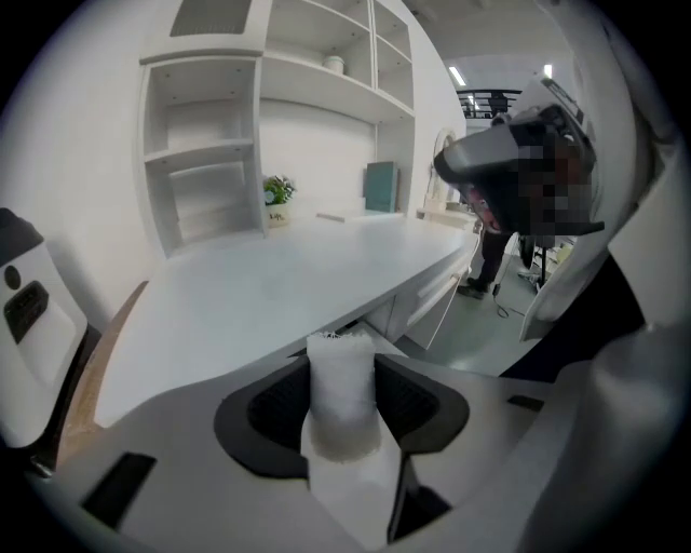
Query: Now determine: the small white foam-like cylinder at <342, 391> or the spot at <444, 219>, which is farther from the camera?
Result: The spot at <444, 219>.
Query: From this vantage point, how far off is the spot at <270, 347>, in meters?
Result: 0.137 meters, roughly.
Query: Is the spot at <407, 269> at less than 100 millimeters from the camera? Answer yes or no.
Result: No
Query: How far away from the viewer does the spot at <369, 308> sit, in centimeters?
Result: Maybe 20.4 centimeters.
